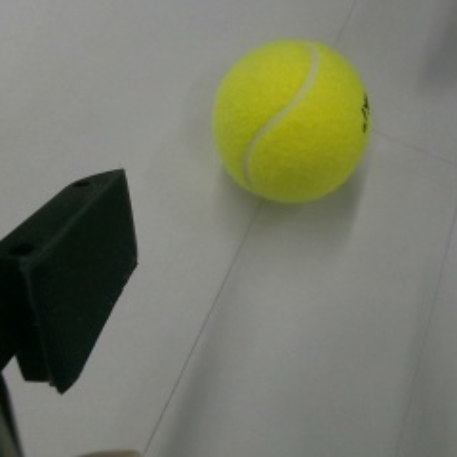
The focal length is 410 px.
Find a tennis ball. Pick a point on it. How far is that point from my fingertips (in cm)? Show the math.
Where the fingertips would meet: at (294, 210), depth ≈ 10.8 cm
Tennis ball: at (292, 99), depth ≈ 14.7 cm
Ahead = object depth − fingertip depth = 14.7 − 10.8 = 3.9 cm
Right of the fingertips ≈ 0.1 cm
Down from the fingertips ≈ -4.1 cm
Distance = √(ahead² + right² + down²) = √(3.9² + 0.1² + (-4.1)²) = 5.7 cm
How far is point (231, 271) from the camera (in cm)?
18.4
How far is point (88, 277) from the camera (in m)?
0.080
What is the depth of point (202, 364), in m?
0.168
